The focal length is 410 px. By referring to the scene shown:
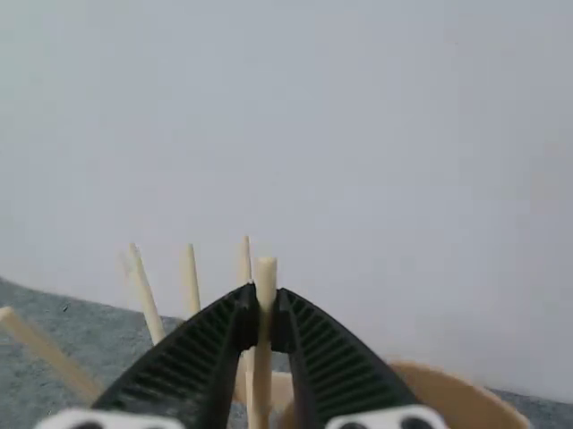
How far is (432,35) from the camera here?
0.268 meters

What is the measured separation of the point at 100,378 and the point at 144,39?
30.2 cm

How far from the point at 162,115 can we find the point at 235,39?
0.322 ft

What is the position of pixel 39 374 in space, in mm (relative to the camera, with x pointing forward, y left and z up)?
(386, 229, -156)

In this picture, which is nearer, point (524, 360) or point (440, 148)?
point (440, 148)

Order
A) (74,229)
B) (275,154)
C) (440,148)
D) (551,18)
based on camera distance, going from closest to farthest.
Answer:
1. (551,18)
2. (440,148)
3. (275,154)
4. (74,229)

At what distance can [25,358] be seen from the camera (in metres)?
0.405

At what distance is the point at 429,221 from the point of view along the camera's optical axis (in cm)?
32.5

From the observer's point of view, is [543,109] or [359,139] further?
[359,139]

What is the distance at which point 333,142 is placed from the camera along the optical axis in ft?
1.058

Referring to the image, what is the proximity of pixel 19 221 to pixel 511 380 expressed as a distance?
545mm

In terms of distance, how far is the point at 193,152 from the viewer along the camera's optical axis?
0.367 metres

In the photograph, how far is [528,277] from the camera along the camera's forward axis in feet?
1.039

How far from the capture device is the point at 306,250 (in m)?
0.371

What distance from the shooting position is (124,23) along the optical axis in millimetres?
334

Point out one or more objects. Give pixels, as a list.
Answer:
- held chopstick (265,272)

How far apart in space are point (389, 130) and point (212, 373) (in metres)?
0.257

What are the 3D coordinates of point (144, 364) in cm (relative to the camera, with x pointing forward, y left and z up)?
(8.7, 2.9, -3.3)
